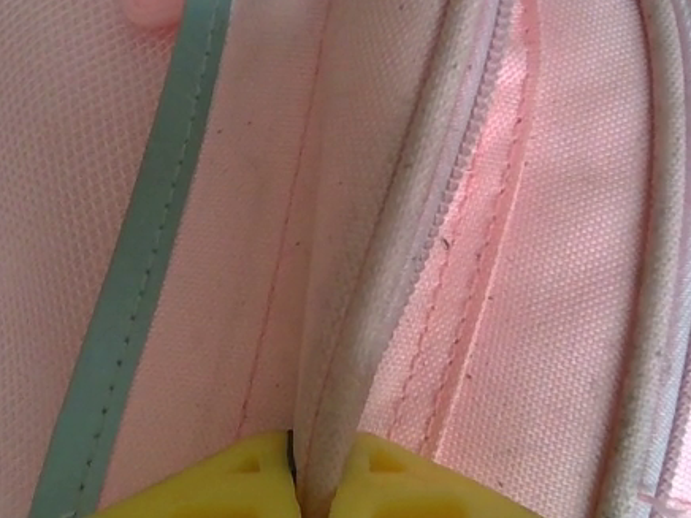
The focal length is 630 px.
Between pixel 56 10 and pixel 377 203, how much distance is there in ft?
0.235

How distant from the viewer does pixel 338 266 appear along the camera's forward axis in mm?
84

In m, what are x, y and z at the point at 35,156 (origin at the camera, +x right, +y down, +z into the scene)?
(-0.056, -0.019, 0.108)

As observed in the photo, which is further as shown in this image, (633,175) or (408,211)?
(633,175)

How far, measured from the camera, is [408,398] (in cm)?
9.8

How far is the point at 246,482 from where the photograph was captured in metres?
0.075

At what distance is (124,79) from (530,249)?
0.077 meters

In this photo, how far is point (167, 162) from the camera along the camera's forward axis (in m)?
0.107

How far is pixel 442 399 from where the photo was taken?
0.101 meters

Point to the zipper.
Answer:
(488,141)

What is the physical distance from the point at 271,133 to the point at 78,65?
0.038 m

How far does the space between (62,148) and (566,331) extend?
0.093m

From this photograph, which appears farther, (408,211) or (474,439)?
(474,439)

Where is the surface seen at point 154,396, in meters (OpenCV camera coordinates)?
(-0.032, 0.023, 0.103)

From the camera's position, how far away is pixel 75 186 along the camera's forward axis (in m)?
0.109

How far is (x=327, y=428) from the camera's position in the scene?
8.0cm

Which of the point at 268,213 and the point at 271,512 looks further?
the point at 268,213

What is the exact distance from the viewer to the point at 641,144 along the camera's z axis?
0.115 meters
